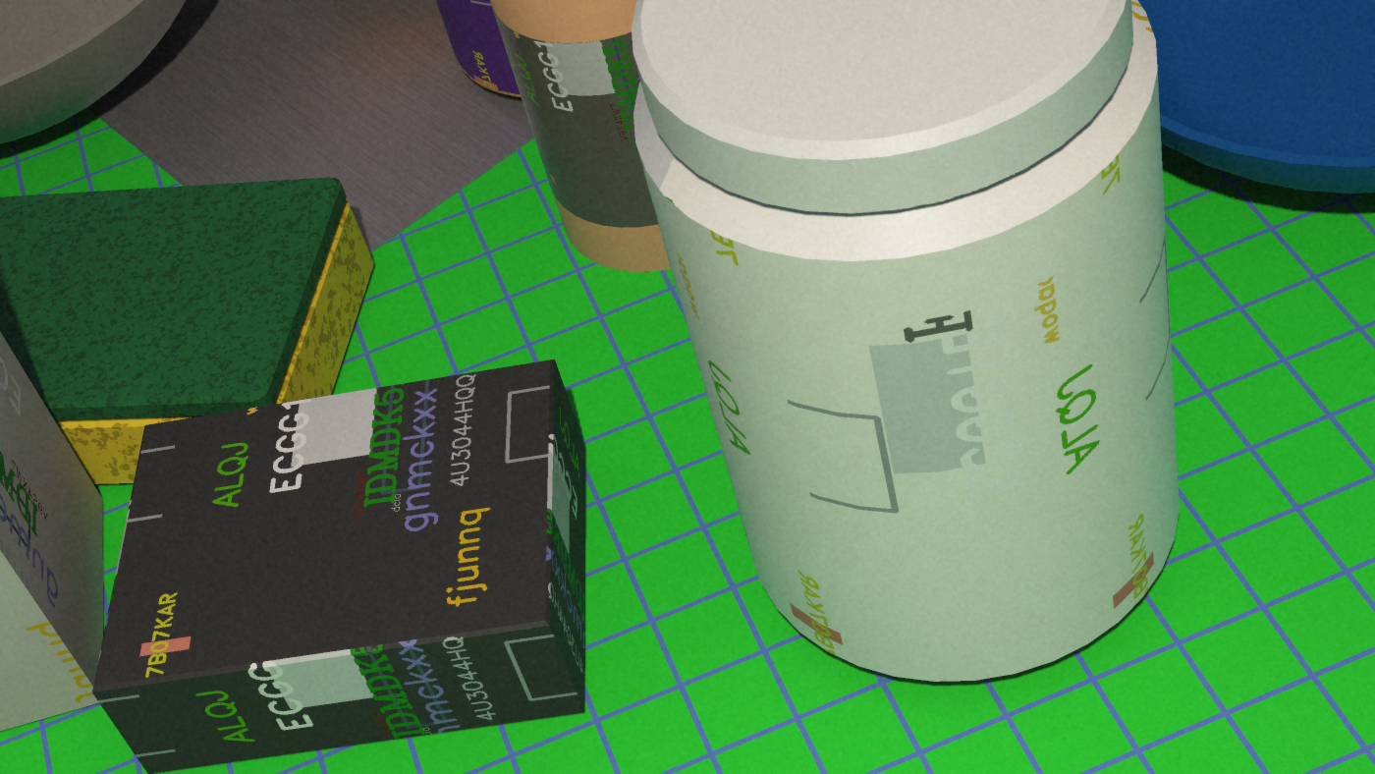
Prompt: Can you tell me whether the box near [351, 571] or the point at [1046, 62] is closer to the camera?
Response: From the camera's viewpoint, the closer of the box near [351, 571] and the point at [1046, 62] is the point at [1046, 62].

Prompt: Compare the depth of the point at [88, 256] and the point at [840, 597]; which is closer to the camera?
Response: Of the point at [840, 597] and the point at [88, 256], the one nearer the lens is the point at [840, 597].

Prompt: Which lies at the greater depth: the point at [455, 341] or the point at [995, 361]?
Response: Between the point at [455, 341] and the point at [995, 361], the one lying at greater depth is the point at [455, 341].

Prompt: How far is the point at [392, 691] from where the picture was taken?
Response: The distance between the lens and the point at [392, 691] is 42.9 cm.

